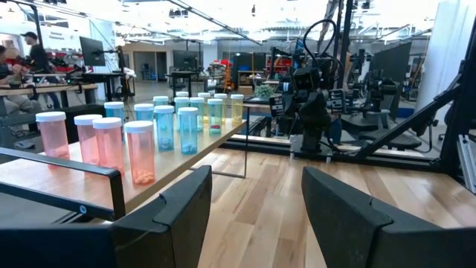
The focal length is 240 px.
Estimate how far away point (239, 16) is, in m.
4.54
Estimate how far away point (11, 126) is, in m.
2.64
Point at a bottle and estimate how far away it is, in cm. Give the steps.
Location: (137, 129)
Endpoints: (138, 120), (141, 183)
Apparent size = sqrt((141 - 138)^2 + (183 - 120)^2) = 63 px
True size: about 6.3 cm
Depth = focal length * true size / apparent size = 240 * 6.3 / 63 = 24.0 cm
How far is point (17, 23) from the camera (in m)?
3.45
